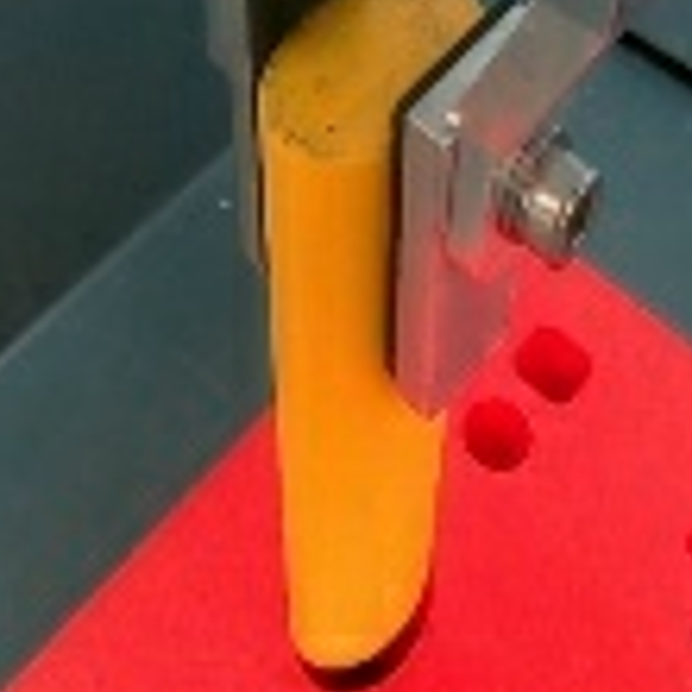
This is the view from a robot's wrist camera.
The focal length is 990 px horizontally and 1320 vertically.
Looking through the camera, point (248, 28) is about 5 inches away.
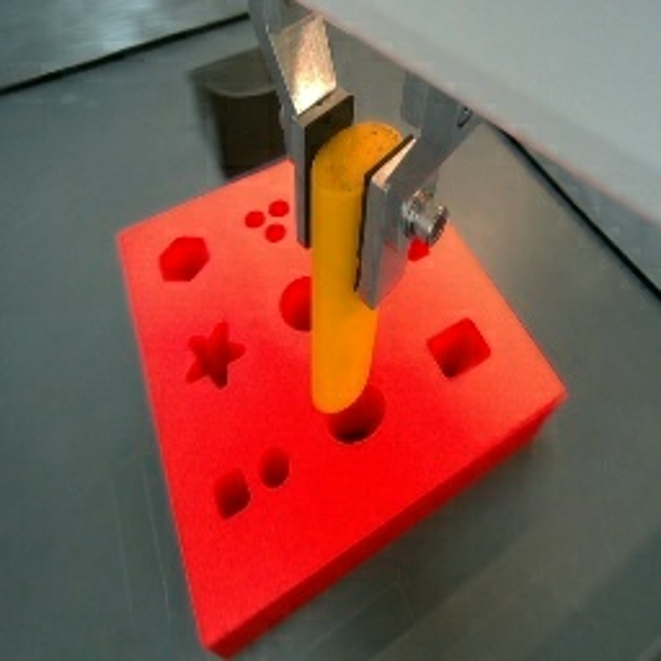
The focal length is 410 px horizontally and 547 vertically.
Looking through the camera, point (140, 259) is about 11 inches away.
